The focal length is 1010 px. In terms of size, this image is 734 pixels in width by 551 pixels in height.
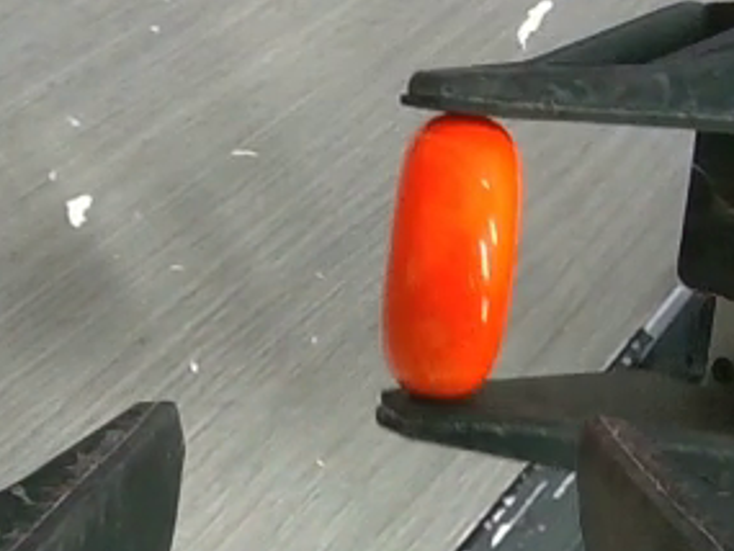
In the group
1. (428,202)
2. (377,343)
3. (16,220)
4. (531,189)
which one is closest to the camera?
(428,202)

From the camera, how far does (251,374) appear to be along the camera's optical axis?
34.7 cm

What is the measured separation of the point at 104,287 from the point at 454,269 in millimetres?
189

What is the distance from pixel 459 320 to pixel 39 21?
211 mm

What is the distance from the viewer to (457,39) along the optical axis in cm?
42.4

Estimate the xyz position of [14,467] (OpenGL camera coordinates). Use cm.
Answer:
(-10.3, -5.6, -29.5)

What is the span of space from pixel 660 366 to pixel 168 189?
0.268m

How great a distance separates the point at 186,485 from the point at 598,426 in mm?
219

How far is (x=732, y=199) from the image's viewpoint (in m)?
0.207

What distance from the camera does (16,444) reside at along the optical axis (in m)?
0.296

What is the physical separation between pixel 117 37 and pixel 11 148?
5.2 cm

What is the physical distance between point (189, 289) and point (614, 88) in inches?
8.16

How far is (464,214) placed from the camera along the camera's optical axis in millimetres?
155

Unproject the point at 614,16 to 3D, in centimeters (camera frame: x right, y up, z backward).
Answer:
(12.0, 12.6, -49.3)

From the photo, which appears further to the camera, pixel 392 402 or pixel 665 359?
pixel 665 359

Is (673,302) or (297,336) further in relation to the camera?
(673,302)

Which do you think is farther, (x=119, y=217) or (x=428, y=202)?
(x=119, y=217)

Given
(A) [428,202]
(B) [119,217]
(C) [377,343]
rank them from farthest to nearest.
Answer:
(C) [377,343] > (B) [119,217] > (A) [428,202]

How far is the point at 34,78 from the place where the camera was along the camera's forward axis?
0.310m

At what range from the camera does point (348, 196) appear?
0.381 m

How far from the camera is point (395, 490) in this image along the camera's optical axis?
0.381 metres

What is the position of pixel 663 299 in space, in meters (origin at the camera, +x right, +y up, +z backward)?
(0.147, -0.012, -0.498)

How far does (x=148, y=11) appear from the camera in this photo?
336 mm
